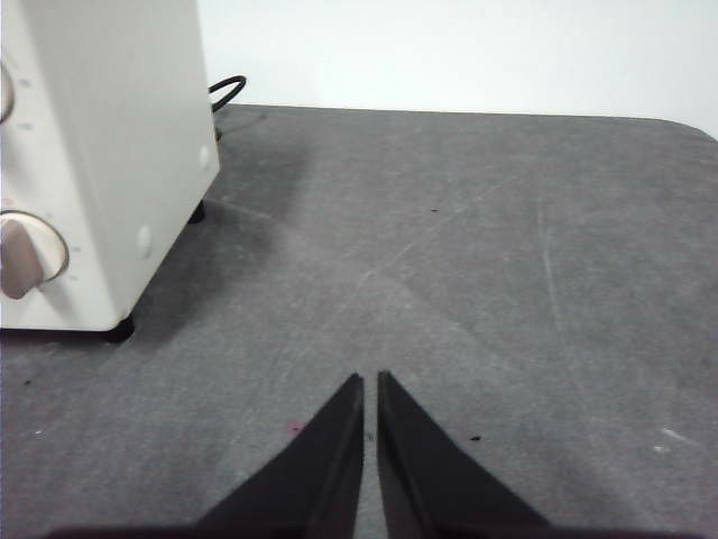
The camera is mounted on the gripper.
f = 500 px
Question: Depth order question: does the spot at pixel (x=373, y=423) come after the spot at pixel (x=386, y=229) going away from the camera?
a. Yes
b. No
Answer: b

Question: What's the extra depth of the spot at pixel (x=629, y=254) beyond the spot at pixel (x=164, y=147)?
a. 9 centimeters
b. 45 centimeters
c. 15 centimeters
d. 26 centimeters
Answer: a

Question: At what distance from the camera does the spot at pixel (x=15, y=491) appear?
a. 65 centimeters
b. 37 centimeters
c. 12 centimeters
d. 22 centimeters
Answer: d

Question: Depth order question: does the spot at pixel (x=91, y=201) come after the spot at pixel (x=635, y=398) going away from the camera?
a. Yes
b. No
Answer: b

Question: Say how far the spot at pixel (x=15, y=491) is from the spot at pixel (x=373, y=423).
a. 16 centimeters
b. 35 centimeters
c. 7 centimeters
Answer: a

